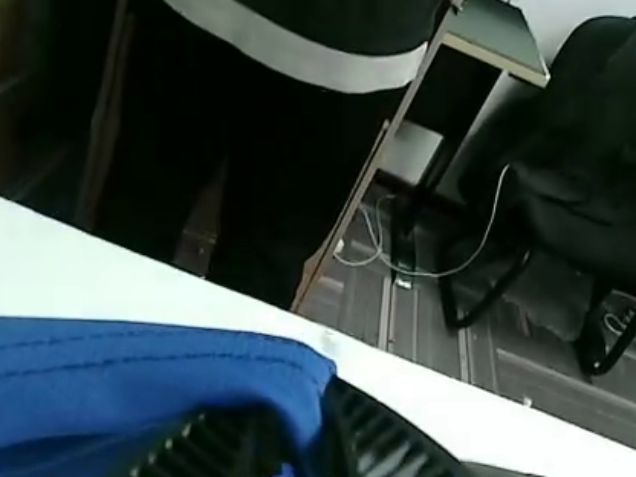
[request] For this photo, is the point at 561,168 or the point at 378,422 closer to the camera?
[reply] The point at 378,422.
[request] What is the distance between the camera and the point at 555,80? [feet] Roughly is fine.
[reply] Roughly 6 ft.
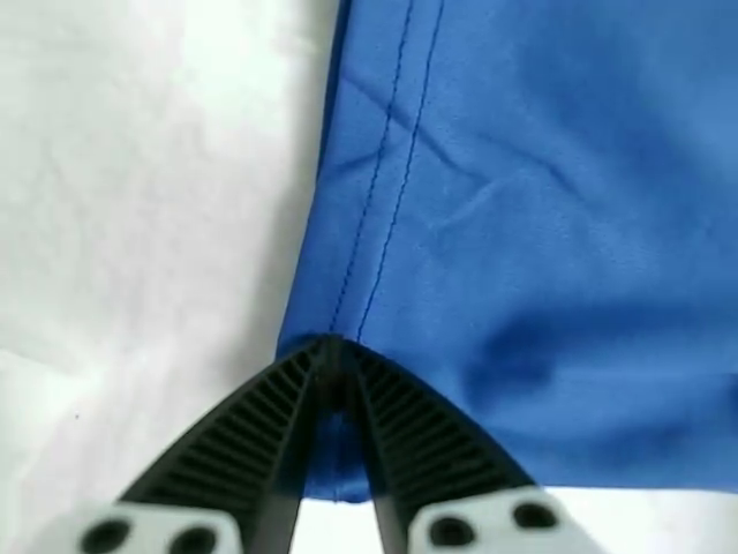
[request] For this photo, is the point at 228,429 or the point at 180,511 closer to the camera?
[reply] The point at 180,511.
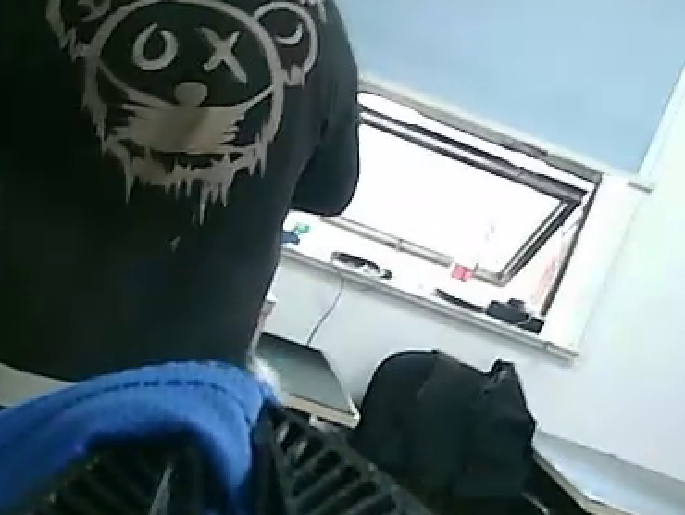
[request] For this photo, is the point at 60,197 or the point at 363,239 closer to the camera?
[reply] The point at 60,197.
